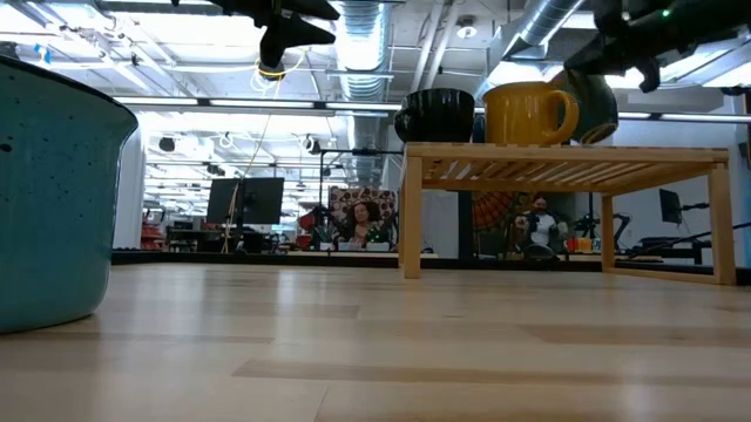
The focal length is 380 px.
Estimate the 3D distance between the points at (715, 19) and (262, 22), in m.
0.55
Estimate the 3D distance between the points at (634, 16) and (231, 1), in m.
0.53
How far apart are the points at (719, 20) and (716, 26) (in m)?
0.008
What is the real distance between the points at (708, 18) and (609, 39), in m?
0.10
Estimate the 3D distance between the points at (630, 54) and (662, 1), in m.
0.07
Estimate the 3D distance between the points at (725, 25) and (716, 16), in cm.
1.6
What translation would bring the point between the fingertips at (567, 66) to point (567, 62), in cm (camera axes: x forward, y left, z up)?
-1.0, 0.5, 0.2
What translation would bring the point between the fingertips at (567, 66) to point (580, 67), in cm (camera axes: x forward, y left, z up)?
-1.2, -1.4, -0.6
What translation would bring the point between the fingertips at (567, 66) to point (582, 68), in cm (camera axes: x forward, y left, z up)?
-1.5, -1.6, -0.9
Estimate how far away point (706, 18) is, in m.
0.45
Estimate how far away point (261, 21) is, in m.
0.50
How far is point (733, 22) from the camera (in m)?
0.44
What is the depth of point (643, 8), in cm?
49.7
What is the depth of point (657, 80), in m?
0.55
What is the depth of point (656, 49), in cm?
49.6
